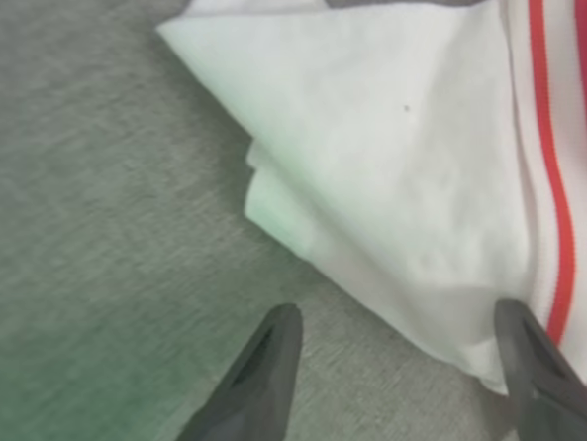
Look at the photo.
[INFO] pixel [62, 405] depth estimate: 11.9 centimeters.
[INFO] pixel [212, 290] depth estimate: 13.4 centimeters.
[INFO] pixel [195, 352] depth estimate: 13.1 centimeters.
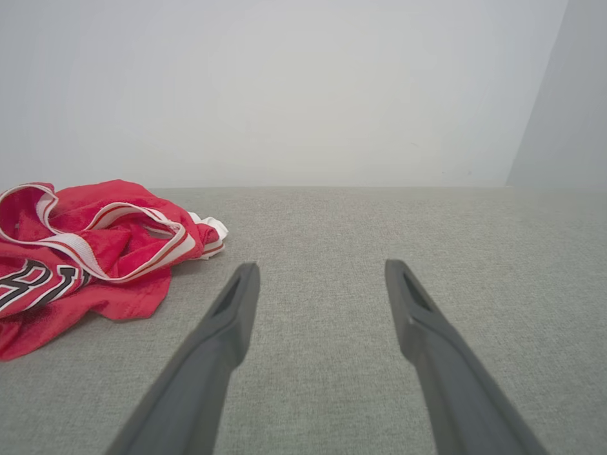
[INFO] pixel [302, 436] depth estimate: 18.5 centimeters.
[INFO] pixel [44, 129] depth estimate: 57.6 centimeters.
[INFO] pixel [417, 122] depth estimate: 63.9 centimeters.
